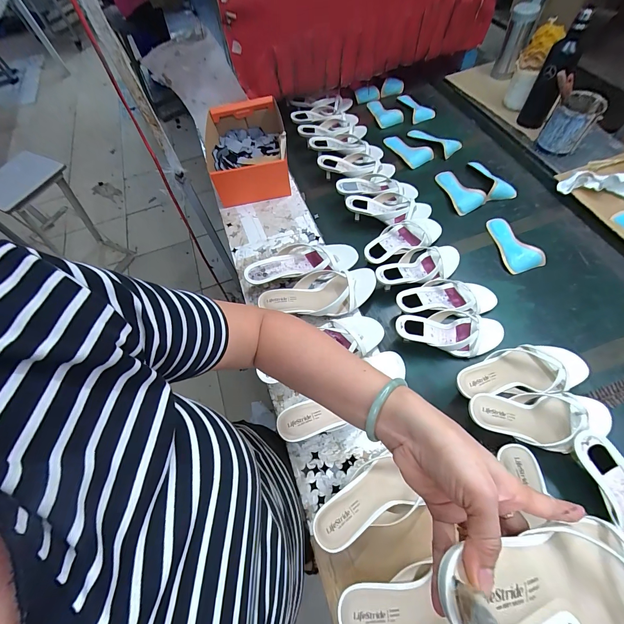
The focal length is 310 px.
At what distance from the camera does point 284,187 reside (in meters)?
0.83

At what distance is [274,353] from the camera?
13.18 inches

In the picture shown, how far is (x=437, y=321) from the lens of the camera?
2.045ft

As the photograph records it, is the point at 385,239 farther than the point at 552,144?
No

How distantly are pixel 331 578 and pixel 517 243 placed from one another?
78.9 cm

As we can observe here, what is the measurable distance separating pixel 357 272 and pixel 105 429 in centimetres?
57.7

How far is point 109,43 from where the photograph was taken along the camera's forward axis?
67.9cm

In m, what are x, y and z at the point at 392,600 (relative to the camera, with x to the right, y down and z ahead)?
(0.104, 0.372, 0.394)

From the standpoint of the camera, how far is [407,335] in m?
0.60

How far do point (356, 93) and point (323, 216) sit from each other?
695 mm

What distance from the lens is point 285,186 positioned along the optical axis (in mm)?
824

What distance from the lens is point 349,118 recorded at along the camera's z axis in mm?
1078

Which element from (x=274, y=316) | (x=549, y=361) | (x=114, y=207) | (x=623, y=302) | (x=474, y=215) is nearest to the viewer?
(x=274, y=316)

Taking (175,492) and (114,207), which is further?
(114,207)

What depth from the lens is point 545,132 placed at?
34.30 inches

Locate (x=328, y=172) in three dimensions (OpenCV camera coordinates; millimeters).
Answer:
(48, -414, 908)

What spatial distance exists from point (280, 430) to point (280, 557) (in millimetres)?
205

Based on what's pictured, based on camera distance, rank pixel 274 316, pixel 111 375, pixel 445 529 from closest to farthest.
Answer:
pixel 111 375
pixel 445 529
pixel 274 316

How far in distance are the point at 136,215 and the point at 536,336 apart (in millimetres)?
2402

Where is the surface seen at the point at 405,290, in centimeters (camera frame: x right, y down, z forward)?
(19.7, -4.5, 64.4)

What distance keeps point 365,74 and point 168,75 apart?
840 mm

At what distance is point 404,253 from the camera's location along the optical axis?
0.71 m

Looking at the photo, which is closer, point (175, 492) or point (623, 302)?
point (175, 492)
